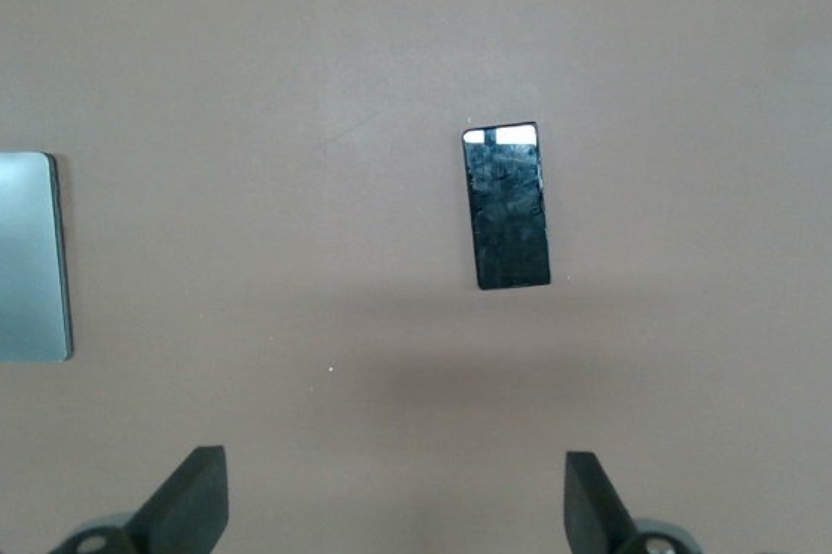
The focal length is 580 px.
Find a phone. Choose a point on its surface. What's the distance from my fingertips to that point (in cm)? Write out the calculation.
Where the fingertips would meet: at (401, 464), depth ~ 16.4 cm
Phone: at (507, 205), depth ~ 55.4 cm
Forward = object depth - fingertip depth = 55.4 - 16.4 = 39.0 cm
Right of the fingertips ~ 7.6 cm
Down from the fingertips ~ -10.7 cm
Total distance = sqrt(forward**2 + right**2 + down**2) = sqrt(39.0**2 + 7.6**2 + (-10.7)**2) = 41.1 cm
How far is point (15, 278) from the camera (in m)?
0.571
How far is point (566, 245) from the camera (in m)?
0.564
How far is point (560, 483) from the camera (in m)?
0.595
